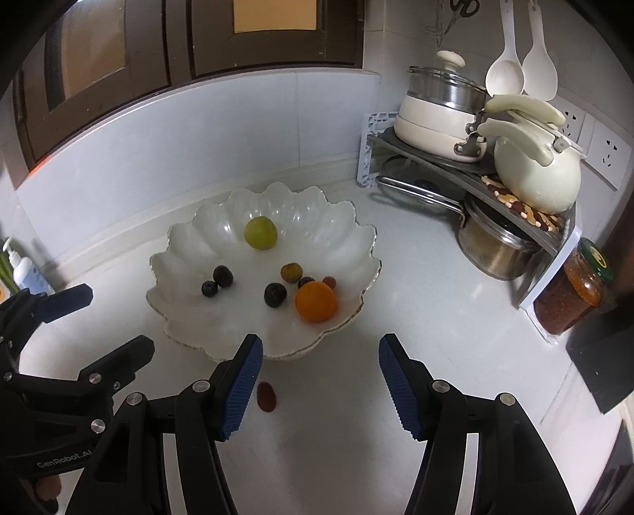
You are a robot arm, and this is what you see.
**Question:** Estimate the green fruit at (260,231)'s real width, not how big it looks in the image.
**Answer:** about 4.9 cm

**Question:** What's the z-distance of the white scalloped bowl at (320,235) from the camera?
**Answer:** about 35.1 cm

